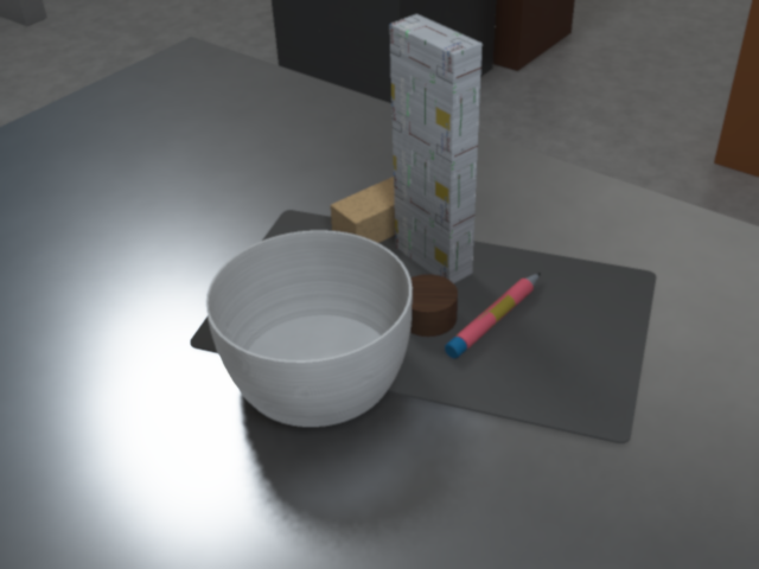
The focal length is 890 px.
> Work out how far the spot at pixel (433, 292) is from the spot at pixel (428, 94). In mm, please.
168 mm
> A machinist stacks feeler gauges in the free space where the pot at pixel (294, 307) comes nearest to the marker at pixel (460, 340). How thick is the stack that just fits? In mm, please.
37 mm
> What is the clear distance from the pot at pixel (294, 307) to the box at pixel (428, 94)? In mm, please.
76 mm
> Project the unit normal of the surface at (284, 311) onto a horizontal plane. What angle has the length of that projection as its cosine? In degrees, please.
22 deg
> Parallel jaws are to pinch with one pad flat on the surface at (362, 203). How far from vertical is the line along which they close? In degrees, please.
0 deg
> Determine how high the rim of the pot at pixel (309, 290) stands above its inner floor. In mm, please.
81 mm
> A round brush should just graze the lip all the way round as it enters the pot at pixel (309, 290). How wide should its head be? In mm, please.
154 mm
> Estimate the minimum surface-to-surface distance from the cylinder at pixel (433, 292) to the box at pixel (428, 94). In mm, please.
21 mm
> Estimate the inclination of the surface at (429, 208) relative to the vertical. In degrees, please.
0 deg
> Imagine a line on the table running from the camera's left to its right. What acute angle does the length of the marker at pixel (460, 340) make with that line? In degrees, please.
49 deg
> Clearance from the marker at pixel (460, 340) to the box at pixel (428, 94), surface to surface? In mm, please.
46 mm
